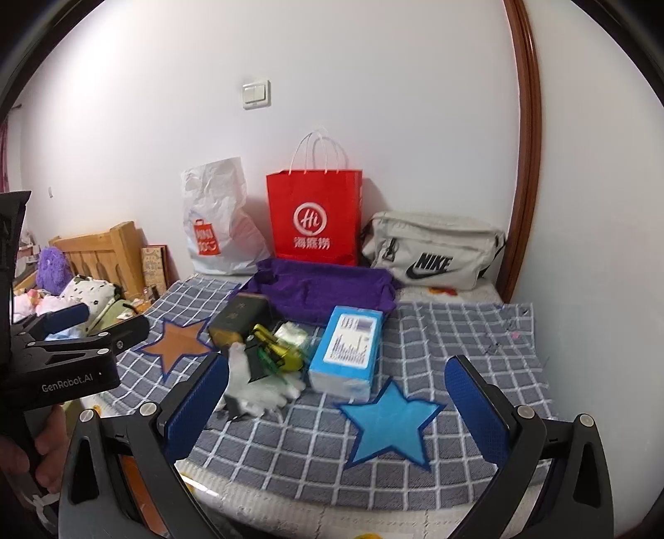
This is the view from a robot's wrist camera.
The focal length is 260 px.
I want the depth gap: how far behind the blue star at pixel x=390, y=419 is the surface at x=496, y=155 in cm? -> ~25.0 centimetres.
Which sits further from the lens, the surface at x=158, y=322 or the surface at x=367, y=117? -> The surface at x=367, y=117.
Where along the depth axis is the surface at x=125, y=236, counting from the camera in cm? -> ~78.9 centimetres.
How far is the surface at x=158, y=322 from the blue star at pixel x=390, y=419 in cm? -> ~54.0 centimetres.
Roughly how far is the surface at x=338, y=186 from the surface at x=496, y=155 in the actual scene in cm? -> ~48.5 centimetres.
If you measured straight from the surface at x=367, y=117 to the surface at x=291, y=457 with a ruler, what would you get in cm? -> ~76.7 centimetres.
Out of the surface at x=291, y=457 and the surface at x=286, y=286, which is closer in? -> The surface at x=291, y=457.
